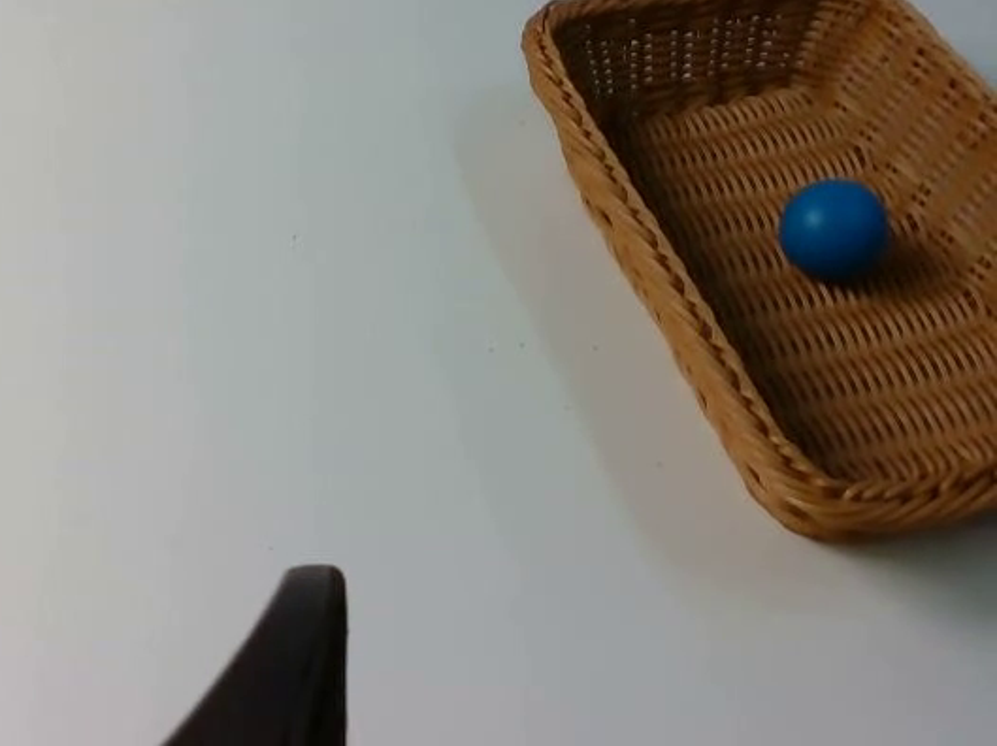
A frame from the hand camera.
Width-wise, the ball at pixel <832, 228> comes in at 4 cm.
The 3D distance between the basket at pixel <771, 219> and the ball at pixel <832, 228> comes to 5 cm.
